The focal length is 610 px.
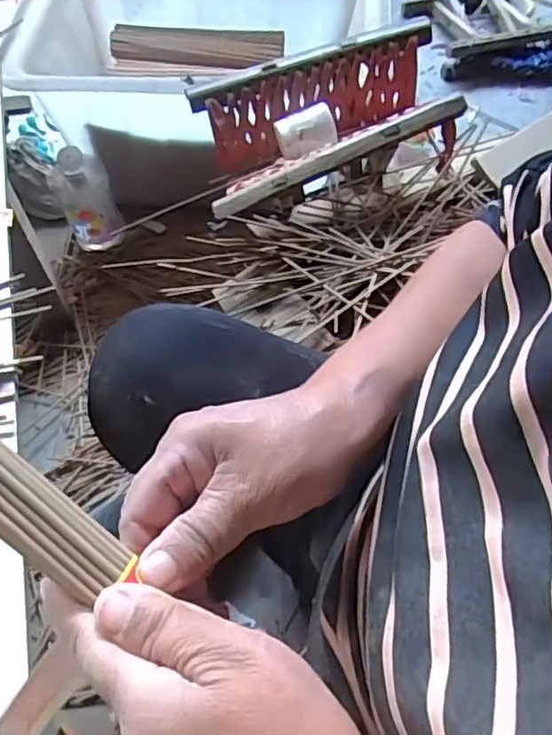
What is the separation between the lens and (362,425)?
0.262 meters

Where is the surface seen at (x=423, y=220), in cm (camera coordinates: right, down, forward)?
(18.4, -18.7, 77.8)

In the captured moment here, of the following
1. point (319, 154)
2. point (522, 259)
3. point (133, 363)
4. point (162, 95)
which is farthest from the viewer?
point (162, 95)

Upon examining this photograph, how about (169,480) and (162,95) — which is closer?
(169,480)

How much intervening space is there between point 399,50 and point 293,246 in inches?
11.14

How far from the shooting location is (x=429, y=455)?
0.752ft

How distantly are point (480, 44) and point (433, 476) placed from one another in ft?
4.312

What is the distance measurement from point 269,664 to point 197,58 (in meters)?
1.126

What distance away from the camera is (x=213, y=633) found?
20.4 centimetres

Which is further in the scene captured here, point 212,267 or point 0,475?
point 212,267

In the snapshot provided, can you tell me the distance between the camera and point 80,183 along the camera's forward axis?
1.058m

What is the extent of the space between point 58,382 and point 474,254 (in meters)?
0.743

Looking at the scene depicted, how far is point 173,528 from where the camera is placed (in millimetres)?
237

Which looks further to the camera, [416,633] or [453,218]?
[453,218]

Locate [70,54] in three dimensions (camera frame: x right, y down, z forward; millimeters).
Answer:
(-354, -539, 1008)

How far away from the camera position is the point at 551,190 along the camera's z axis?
301 mm

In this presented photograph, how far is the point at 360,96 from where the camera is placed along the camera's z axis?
0.776 m

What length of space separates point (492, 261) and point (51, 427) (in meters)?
0.737

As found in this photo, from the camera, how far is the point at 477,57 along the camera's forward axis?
129.0 cm

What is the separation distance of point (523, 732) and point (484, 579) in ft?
0.151

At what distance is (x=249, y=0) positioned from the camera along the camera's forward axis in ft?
3.430

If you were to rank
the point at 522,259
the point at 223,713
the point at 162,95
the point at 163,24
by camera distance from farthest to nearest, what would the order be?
the point at 163,24, the point at 162,95, the point at 522,259, the point at 223,713

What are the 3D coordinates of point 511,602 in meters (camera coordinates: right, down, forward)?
(0.071, 0.071, 0.192)
